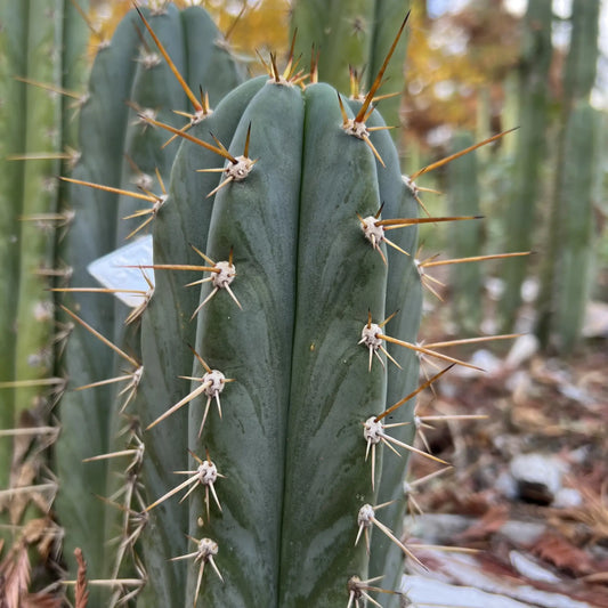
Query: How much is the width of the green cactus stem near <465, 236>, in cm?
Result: 5.1 cm.
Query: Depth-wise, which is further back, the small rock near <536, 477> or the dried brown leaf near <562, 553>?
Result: The small rock.
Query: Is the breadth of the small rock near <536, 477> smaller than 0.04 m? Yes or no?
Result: No.
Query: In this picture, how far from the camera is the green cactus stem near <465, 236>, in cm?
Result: 191.8 cm.
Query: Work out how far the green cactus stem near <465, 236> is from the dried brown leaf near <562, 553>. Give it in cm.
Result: 109.3 cm.
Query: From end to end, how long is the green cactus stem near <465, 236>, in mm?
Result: 373 mm.
